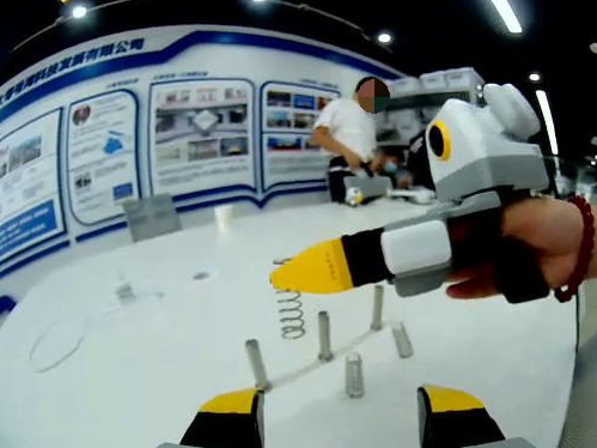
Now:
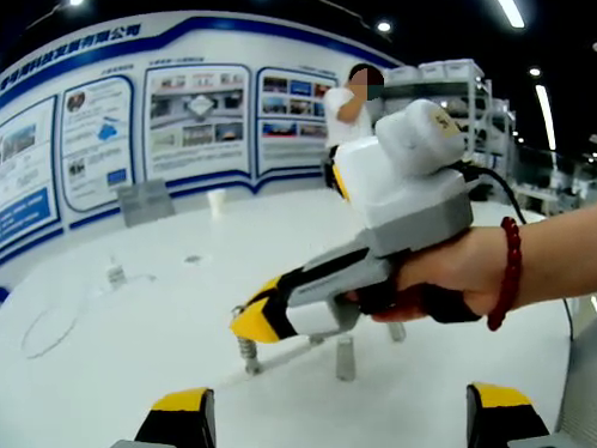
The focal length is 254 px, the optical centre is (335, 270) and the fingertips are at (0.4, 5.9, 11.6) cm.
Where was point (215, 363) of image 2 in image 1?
[225, 381]
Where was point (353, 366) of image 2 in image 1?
[361, 383]
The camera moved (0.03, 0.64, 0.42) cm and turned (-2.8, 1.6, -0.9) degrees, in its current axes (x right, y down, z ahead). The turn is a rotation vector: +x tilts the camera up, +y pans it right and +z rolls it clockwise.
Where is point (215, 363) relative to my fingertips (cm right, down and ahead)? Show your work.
Match in image 1: (225, 381)
Lens distortion: too large to triangulate
Depth ≈ 22.5 cm
Right of the camera ≈ -12.2 cm
Down from the camera ≈ 9.4 cm
From the fingertips = (right, down, depth) - fingertips = (-12.2, 9.4, 22.5) - (0.4, 5.9, 11.6) = (-12.6, 3.5, 10.9) cm
Between the fingers? no
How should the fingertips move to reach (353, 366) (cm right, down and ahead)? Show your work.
Match in image 1: (361, 383)
Lens distortion: small
With the camera's turn undone = (361, 383) rotated by (2.8, -1.6, 0.9) degrees = (352, 369)
Parallax in y = 369 - 366 = 3 px, too small to triangulate
Depth ≈ 22.7 cm
Right of the camera ≈ 1.6 cm
Down from the camera ≈ 8.9 cm
From the fingertips = (right, down, depth) - fingertips = (1.6, 8.9, 22.7) - (0.4, 5.9, 11.6) = (1.2, 3.0, 11.1) cm
Between the fingers? no
